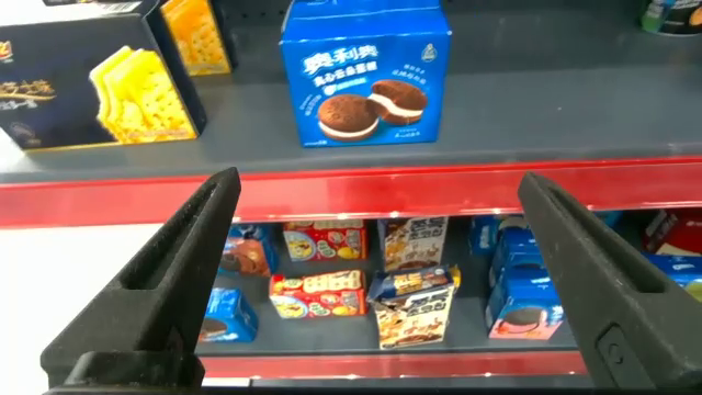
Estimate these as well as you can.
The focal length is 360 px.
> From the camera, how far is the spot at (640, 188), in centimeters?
28.1
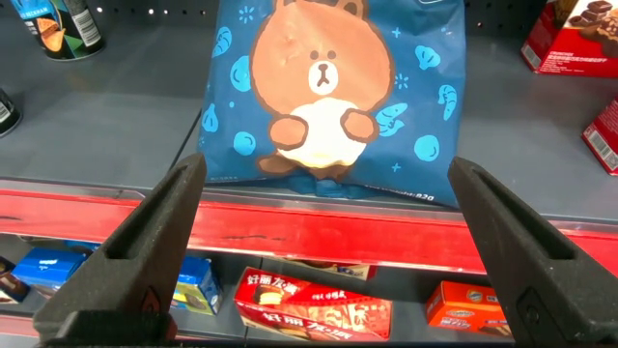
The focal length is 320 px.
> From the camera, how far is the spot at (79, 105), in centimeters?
31.9
